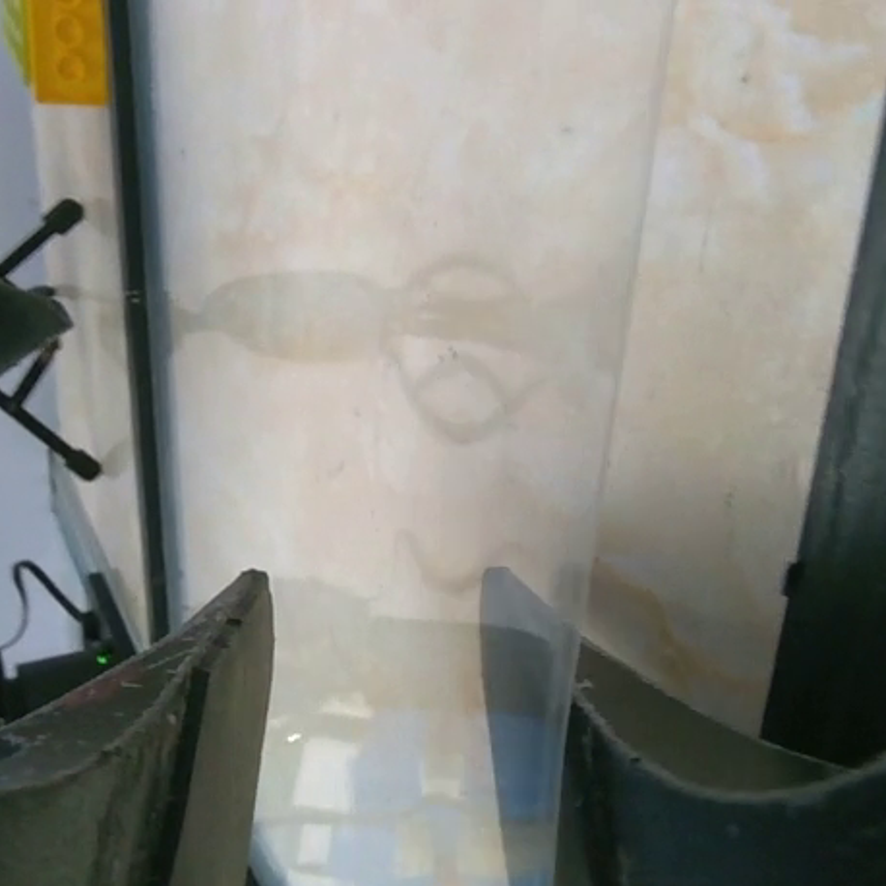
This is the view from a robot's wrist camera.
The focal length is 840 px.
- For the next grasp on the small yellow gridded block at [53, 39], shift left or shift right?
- Left.
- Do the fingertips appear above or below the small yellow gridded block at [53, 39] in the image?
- Below.
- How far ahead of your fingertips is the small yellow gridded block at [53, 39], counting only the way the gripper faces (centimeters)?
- 31 cm.
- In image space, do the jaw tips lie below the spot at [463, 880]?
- No.
